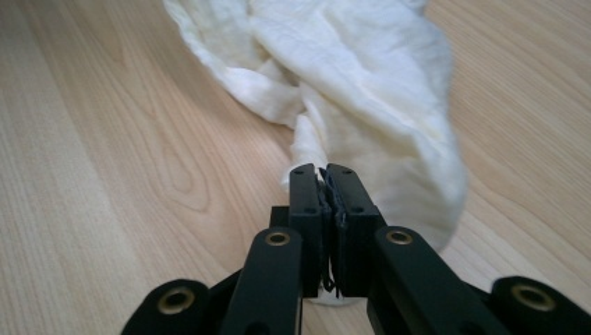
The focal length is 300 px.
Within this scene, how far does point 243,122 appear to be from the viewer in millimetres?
170

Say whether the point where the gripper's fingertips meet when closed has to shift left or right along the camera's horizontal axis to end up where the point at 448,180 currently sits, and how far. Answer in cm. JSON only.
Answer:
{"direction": "right", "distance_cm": 4.1}

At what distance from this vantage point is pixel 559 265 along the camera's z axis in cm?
13.7

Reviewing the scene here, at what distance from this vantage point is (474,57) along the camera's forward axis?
0.650 feet

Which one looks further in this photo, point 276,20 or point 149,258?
point 276,20

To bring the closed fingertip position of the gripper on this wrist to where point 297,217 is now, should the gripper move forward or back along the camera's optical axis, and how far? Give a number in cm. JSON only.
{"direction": "back", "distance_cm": 3.7}

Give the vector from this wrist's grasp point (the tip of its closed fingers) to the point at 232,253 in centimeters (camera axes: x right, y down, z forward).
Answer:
(-3.7, 3.2, 2.4)

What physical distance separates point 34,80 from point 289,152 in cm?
16.2

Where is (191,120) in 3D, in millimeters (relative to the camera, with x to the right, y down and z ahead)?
(-58, -26, 170)

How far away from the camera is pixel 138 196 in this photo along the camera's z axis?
0.148m

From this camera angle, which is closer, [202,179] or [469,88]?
[202,179]

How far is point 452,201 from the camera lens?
0.099 meters

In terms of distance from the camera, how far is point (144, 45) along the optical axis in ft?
0.648

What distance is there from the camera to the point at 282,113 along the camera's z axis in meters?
0.166

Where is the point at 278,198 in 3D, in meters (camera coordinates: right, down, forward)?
(-0.008, 0.016, 0.149)

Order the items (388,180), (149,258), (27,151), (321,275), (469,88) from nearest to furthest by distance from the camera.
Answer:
1. (321,275)
2. (388,180)
3. (149,258)
4. (27,151)
5. (469,88)

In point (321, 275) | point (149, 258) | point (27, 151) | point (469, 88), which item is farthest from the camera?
point (469, 88)

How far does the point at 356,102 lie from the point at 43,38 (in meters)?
0.215

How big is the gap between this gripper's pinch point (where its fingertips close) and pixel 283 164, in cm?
4.9

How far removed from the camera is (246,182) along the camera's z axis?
0.153 metres

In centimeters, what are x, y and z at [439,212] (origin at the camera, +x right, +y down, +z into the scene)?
(4.9, 1.5, 10.2)

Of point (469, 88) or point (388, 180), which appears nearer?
point (388, 180)

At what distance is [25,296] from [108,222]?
0.040 metres

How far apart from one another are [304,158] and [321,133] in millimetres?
14

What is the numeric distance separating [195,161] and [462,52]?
0.184 meters

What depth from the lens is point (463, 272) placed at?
0.441 feet

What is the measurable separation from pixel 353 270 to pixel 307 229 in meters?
0.015
